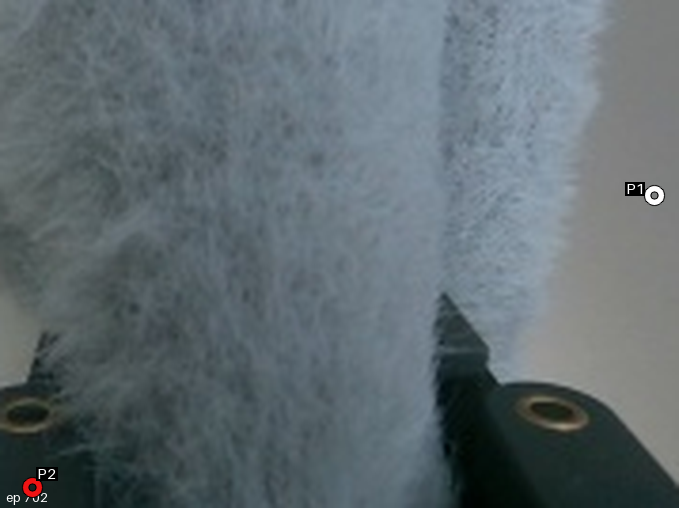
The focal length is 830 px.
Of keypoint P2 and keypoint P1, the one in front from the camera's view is keypoint P2.
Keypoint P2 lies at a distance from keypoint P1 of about 23.1 centimetres.
